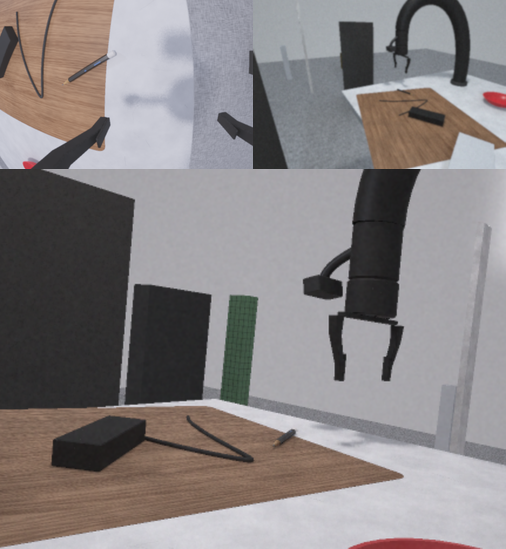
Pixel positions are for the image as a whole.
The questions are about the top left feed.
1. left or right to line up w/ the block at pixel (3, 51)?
Left, that's it.
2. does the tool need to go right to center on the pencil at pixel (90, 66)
no
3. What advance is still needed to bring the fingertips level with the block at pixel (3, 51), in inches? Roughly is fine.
Roughly 2 in.
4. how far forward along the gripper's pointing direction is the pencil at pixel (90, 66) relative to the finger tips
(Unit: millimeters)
Roughly 73 mm ahead of the tips.
